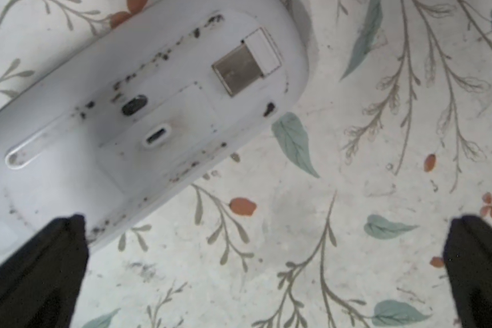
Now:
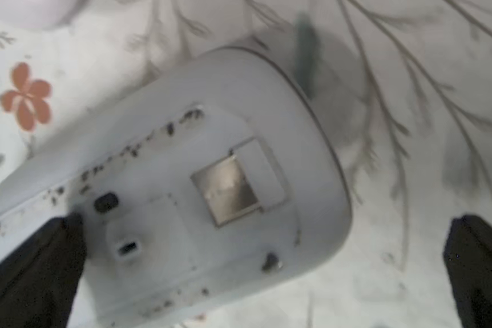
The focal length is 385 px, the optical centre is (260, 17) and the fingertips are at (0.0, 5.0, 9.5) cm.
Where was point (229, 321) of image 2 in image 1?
[270, 215]
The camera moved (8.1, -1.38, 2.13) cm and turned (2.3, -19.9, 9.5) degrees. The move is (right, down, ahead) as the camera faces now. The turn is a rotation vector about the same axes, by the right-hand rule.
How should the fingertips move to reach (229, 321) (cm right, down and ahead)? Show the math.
Match in image 1: (270, 215)
Lens distortion: small
Corrected for the turn = (270, 215) rotated by (-2.3, 19.9, -9.5) degrees = (451, 237)
Disparity in x = 451 − 229 = 222 px
Pixels from centre = 451 − 260 = 191 px
Depth = (focal length × move right − pixels from centre × move ahead) / disparity = (385 × 8.1 − 191 × 2.13) / 222 = (3118.5 − 406.83) / 222 = 2711.67 / 222 = 12.2 cm
Right of the camera ≈ -1.0 cm
Down from the camera ≈ 9.0 cm
From the fingertips = (right, down, depth) − fingertips = (-1.0, 9.0, 12.2) − (0.0, 5.0, 9.5) = (-1.0, 4.0, 2.7) cm
Between the fingers? no
